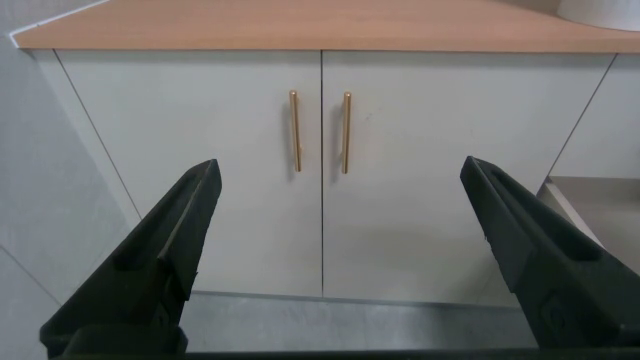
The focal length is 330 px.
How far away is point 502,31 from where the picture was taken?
1.513 feet

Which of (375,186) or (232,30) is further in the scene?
(375,186)

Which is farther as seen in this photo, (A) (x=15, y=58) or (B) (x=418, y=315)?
(B) (x=418, y=315)

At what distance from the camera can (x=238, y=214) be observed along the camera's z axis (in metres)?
0.692

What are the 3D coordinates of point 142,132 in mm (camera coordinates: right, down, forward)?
(-303, -90, 565)

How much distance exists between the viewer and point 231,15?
1.794 ft

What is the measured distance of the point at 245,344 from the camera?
3.046 feet

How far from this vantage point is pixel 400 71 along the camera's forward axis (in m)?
0.479

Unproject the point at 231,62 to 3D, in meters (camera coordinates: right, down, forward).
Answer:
(-0.127, -0.179, 0.480)

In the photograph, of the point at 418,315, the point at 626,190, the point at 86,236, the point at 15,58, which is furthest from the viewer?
the point at 418,315

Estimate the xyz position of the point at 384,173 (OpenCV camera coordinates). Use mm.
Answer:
(123, -20, 608)

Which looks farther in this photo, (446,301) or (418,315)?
(418,315)

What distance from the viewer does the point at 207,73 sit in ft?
1.612

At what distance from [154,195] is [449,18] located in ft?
2.069

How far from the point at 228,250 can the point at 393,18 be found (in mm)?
596

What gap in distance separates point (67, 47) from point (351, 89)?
41.5cm

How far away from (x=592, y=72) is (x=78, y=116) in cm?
80.4

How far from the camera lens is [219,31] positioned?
1.536 feet

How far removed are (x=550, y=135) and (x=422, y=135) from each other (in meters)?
0.210

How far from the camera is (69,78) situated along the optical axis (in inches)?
19.92

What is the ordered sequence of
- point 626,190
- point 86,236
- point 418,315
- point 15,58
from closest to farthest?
point 15,58 → point 86,236 → point 626,190 → point 418,315

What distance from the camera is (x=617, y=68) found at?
45.9cm

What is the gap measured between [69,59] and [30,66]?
57 millimetres
